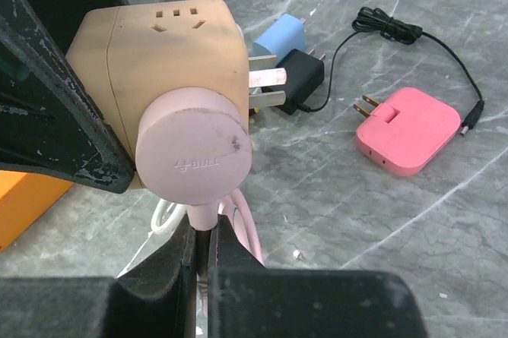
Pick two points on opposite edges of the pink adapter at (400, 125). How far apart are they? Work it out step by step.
Physical size ≈ 6.8 cm
Opposite edges: (376, 162), (422, 92)
Size in pixels = √((422 - 376)² + (162 - 92)²) = 84 px
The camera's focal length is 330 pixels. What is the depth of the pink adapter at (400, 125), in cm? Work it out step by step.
Depth = focal length × physical size / size in pixels = 330 × 6.8 / 84 = 26.7 cm
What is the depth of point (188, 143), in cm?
9.6
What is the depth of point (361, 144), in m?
0.263
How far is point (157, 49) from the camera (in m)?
0.102
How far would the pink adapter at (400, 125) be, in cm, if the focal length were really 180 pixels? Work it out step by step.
Depth = focal length × physical size / size in pixels = 180 × 6.8 / 84 = 14.6 cm
